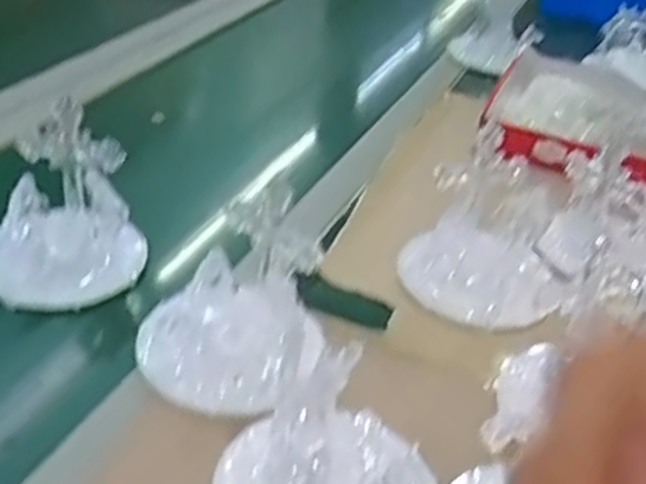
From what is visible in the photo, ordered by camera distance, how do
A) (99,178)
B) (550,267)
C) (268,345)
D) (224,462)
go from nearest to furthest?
(224,462) → (268,345) → (99,178) → (550,267)

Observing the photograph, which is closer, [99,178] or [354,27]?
[99,178]

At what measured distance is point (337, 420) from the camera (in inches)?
19.85

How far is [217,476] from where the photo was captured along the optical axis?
1.610 ft

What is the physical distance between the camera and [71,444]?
20.19 inches

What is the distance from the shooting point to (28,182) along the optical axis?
66.7 centimetres

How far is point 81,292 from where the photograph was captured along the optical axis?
63.7cm

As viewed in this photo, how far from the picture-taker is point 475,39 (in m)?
1.164

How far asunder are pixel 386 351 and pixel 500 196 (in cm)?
17.6

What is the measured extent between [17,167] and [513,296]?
0.420 metres

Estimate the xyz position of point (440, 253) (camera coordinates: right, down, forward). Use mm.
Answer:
(99, 10, 688)

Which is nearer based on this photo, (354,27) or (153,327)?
(153,327)

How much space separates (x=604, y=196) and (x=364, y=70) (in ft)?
3.673

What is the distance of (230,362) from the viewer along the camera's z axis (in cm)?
56.0

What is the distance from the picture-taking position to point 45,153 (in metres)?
0.663

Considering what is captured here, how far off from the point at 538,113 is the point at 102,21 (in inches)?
35.21

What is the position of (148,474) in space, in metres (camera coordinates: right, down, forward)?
(-0.105, 0.141, 0.497)

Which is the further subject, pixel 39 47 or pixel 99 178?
pixel 39 47

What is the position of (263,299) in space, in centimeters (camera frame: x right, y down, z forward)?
(-4.1, 4.0, 57.6)

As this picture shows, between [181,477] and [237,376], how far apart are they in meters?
0.082

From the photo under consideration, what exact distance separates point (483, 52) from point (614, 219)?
51.8 cm

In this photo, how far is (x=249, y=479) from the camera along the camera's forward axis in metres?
0.478

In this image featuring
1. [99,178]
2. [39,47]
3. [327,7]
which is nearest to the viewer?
[99,178]
